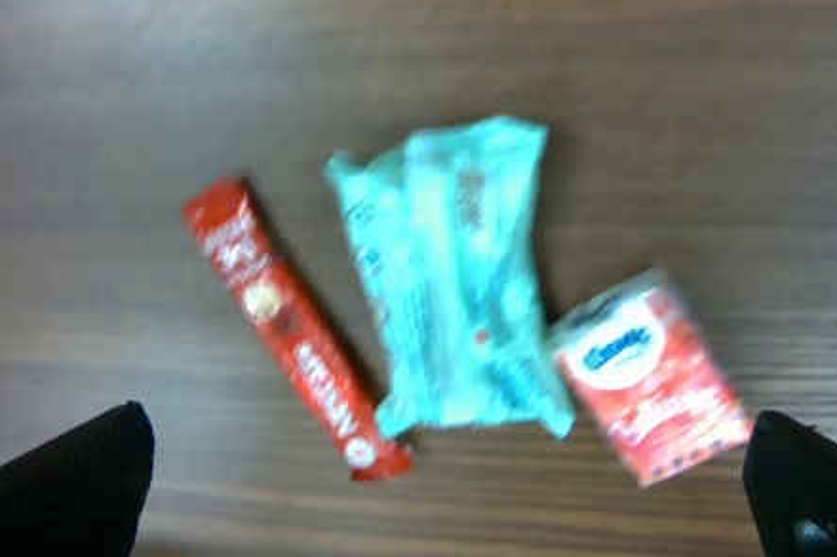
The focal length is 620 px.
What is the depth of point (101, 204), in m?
0.278
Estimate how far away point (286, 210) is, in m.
0.267
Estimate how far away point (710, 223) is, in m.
0.245
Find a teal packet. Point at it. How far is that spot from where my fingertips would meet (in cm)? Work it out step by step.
Where the fingertips would meet: at (447, 439), depth ≈ 9.5 cm
Teal packet: at (440, 198), depth ≈ 22.2 cm
Forward = object depth − fingertip depth = 22.2 − 9.5 = 12.7 cm
Right of the fingertips ≈ -0.3 cm
Down from the fingertips ≈ -4.0 cm
Total distance = √(forward² + right² + down²) = √(12.7² + (-0.3)² + (-4.0)²) = 13.3 cm
